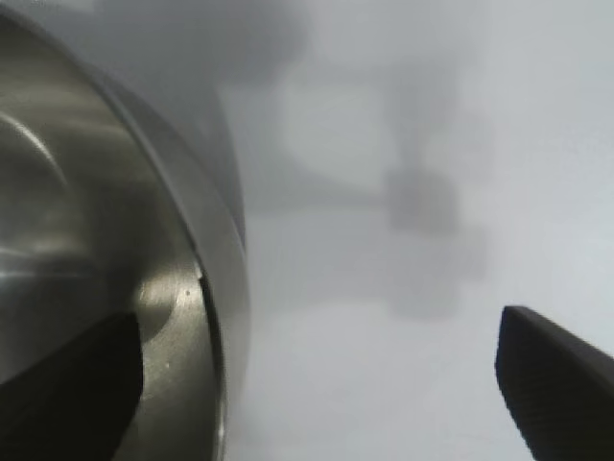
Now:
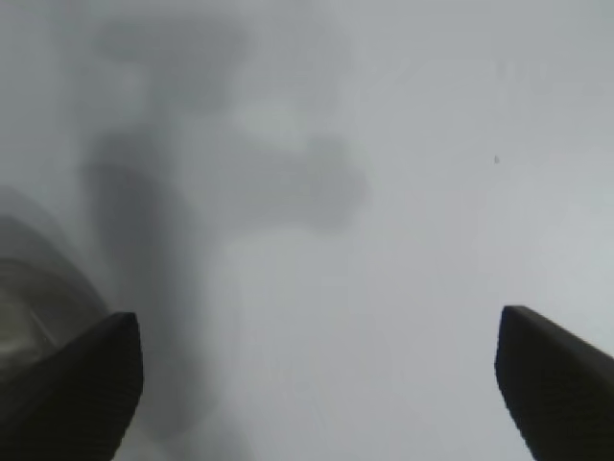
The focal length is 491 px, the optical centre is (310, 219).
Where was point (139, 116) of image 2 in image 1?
out of view
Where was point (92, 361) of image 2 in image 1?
on the gripper
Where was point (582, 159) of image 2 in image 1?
out of view
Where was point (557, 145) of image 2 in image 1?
out of view
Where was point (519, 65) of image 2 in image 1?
out of view
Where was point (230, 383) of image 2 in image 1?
out of view
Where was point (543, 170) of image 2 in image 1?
out of view
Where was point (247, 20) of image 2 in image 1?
out of view
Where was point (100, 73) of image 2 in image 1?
out of view
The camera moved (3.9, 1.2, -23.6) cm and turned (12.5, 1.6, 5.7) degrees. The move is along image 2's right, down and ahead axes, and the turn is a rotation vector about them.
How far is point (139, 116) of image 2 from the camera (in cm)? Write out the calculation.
Match in image 1: out of view, so can't triangulate
Estimated depth: about 38.1 cm
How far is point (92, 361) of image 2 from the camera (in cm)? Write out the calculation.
Match in image 1: it moves with the camera, so can't triangulate
Estimated depth: about 9.8 cm
